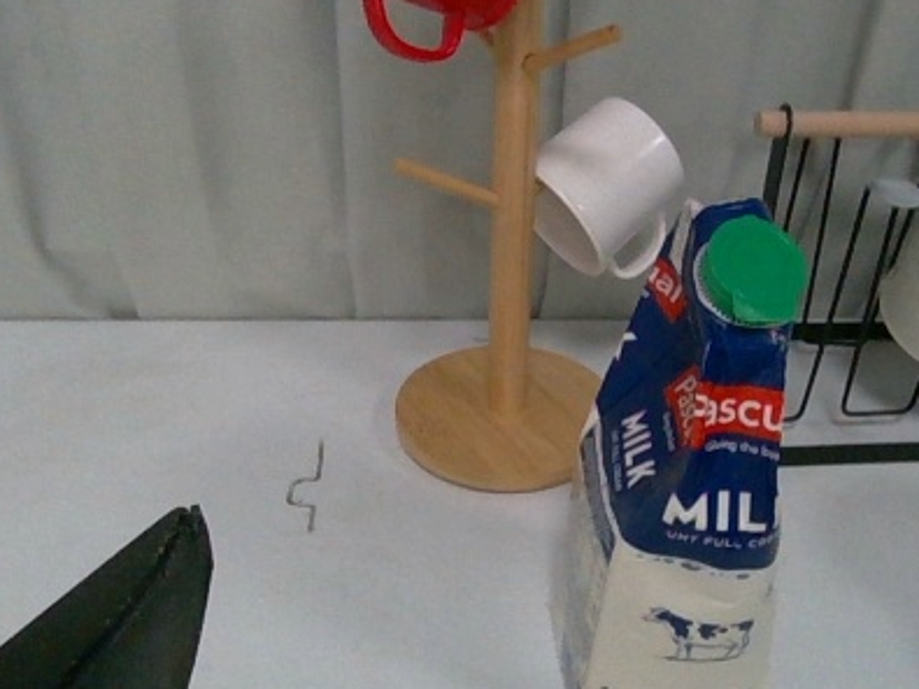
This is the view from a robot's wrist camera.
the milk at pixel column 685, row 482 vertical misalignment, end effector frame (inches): 4.6 down
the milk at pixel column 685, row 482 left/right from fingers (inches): 2.0 to the right
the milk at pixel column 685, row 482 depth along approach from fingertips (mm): 146
